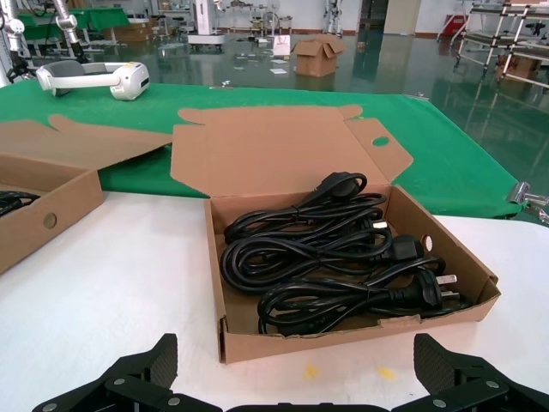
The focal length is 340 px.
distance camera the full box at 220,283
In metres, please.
0.278 metres

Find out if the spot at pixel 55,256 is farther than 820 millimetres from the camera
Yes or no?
no

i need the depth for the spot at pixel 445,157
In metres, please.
0.590 metres

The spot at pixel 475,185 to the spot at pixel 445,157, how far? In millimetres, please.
93 millimetres

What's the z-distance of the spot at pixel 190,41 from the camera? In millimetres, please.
4474 millimetres

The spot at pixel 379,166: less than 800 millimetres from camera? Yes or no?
yes

